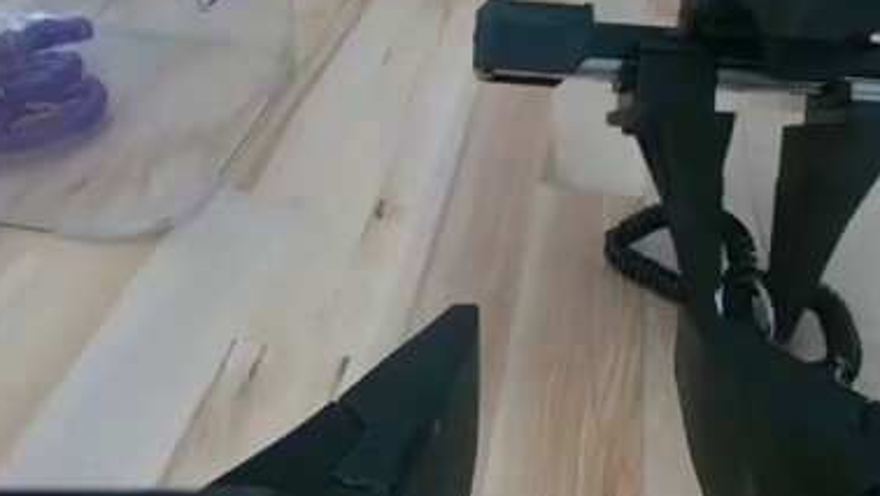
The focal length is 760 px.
To reach the purple spring keychain @ [22, 108], the hand has to go left.
The black coil sits 164 mm from the gripper's fingertips.
In the gripper's forward direction, the gap from the tips to the purple spring keychain @ [22, 108] measures 211 mm.
